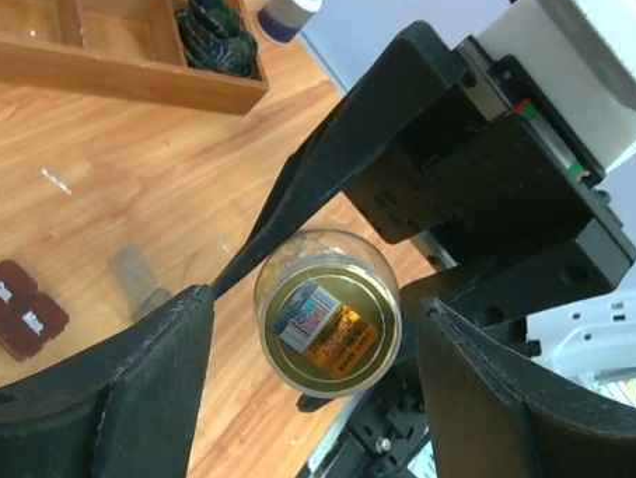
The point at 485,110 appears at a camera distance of 0.17 m.
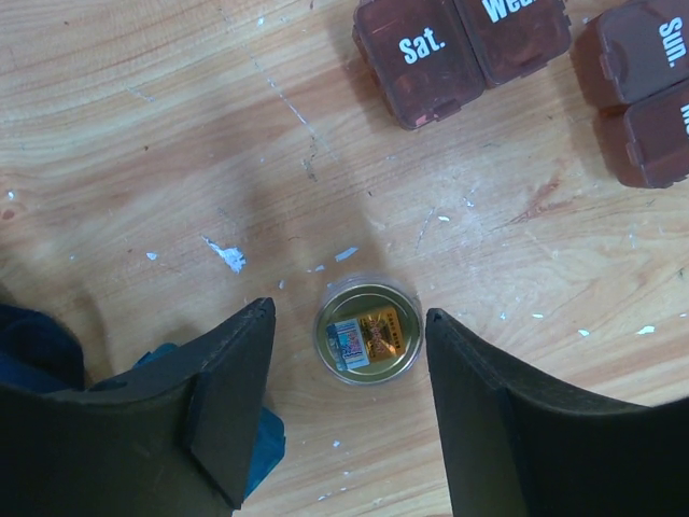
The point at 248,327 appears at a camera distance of 0.12 m.
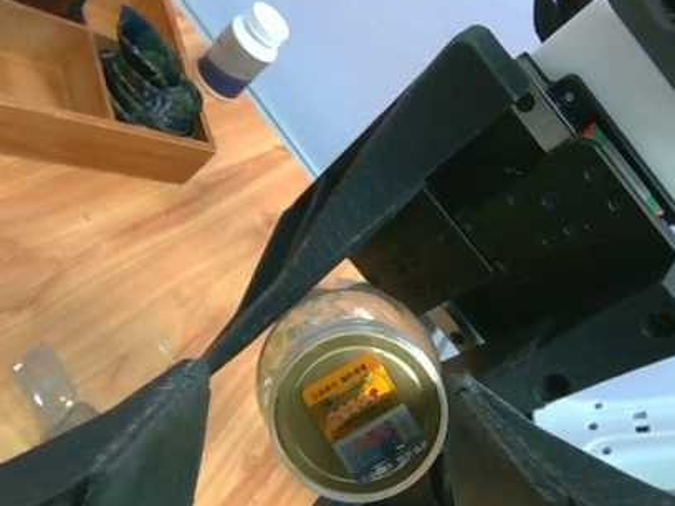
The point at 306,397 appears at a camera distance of 0.14 m.
